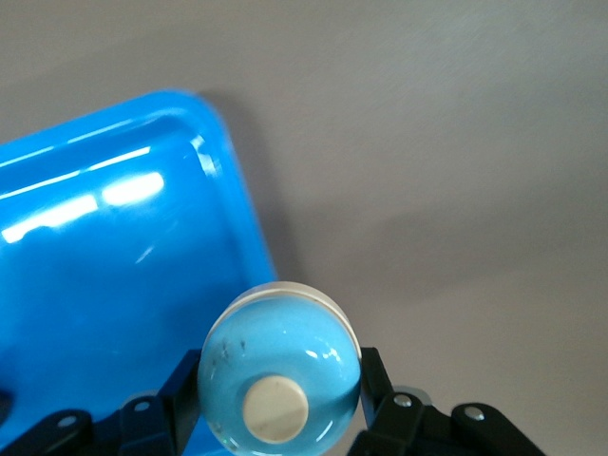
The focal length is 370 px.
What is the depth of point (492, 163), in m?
0.251
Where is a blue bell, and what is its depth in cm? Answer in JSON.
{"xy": [279, 380], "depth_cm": 11.2}
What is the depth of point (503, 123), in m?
0.245
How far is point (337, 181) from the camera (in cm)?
25.8
